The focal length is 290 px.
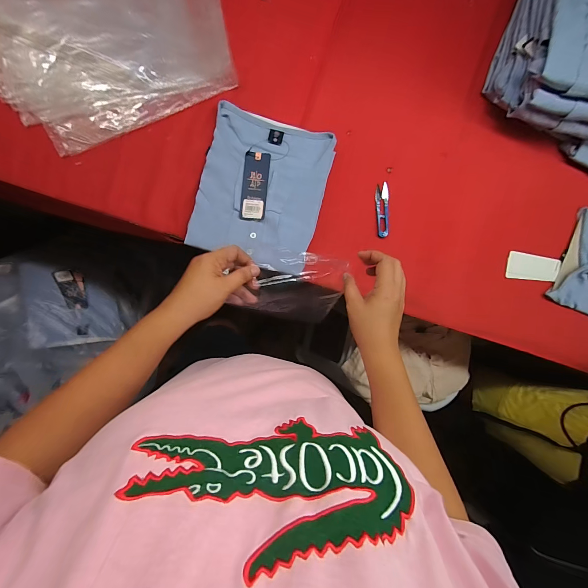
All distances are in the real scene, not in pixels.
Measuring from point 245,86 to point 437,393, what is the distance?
0.856m

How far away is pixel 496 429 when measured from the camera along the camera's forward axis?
870 millimetres

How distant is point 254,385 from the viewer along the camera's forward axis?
0.320 metres

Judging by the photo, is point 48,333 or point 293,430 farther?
point 48,333

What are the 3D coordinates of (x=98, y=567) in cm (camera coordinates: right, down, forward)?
(-10.0, 13.9, 14.9)

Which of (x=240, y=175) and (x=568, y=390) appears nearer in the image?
(x=240, y=175)

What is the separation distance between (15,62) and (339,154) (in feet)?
1.871

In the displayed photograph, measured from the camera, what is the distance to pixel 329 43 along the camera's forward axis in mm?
549

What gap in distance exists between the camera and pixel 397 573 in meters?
0.175

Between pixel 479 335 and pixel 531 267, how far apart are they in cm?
17.5

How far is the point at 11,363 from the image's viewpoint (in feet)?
2.193

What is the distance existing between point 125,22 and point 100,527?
2.334 ft

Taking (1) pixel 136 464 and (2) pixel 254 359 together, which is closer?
(1) pixel 136 464

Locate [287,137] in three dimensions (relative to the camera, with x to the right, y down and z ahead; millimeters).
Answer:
(-11, -281, 523)

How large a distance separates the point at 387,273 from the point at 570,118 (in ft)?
1.475

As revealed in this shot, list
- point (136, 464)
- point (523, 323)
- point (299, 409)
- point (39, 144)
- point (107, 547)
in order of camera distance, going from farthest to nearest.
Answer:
point (523, 323) > point (39, 144) > point (299, 409) > point (136, 464) > point (107, 547)

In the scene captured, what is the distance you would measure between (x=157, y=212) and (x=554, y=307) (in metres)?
0.829

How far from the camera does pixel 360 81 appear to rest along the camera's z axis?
556 mm

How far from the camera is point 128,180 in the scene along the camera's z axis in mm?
519

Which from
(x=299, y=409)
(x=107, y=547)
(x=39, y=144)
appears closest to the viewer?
(x=107, y=547)

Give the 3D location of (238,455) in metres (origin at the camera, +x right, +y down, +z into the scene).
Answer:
(-0.041, 0.120, 0.218)

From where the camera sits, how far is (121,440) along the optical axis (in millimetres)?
216

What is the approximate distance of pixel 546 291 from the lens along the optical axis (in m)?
0.622
